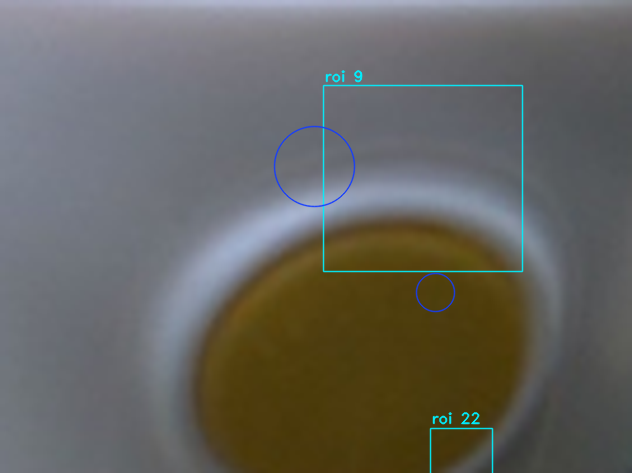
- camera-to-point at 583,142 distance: 4.9 cm
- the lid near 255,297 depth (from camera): 4.6 cm
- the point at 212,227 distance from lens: 4.4 cm
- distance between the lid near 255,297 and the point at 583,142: 1.6 cm
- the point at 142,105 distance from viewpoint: 4.2 cm
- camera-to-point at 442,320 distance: 5.0 cm
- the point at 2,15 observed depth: 4.1 cm
